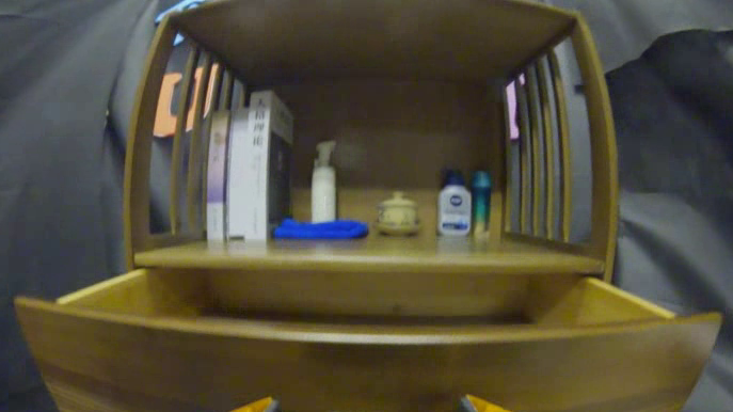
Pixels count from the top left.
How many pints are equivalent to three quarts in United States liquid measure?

Three quarts are equivalent to six pints.

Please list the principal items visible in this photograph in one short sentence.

A wooden shelf unit with an open drawer holds books, a pump bottle, a cloth, a small lidded pot and two other bottles.

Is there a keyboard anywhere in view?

No, there is not.

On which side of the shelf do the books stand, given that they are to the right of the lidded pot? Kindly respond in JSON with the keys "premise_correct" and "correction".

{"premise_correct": false, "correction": "The books stand at the left end of the shelf, to the left of the lidded pot."}

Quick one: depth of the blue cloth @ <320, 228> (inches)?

Estimated at 21.1 inches.

